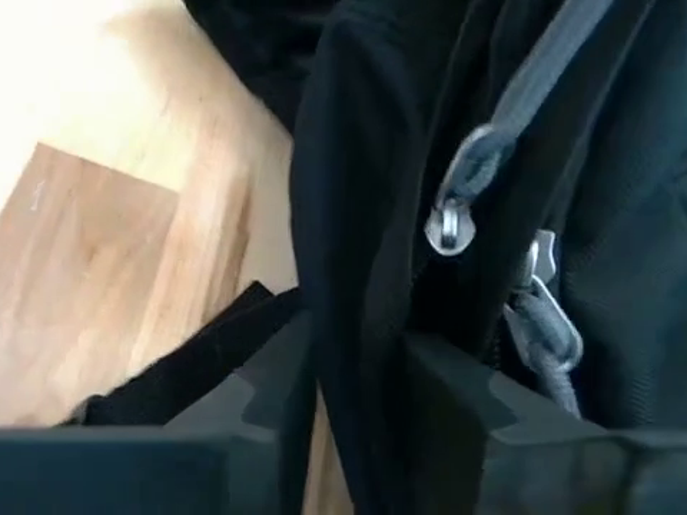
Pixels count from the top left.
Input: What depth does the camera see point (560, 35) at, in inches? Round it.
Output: It's roughly 3 in from the lens.
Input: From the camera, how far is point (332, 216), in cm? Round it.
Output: Point (332, 216) sits about 10 cm away.
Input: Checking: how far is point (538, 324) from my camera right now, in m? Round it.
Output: Approximately 0.10 m.
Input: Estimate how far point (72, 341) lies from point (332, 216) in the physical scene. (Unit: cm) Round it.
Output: It comes to 8 cm.
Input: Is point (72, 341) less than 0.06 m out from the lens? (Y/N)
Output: N
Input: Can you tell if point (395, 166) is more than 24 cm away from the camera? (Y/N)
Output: N
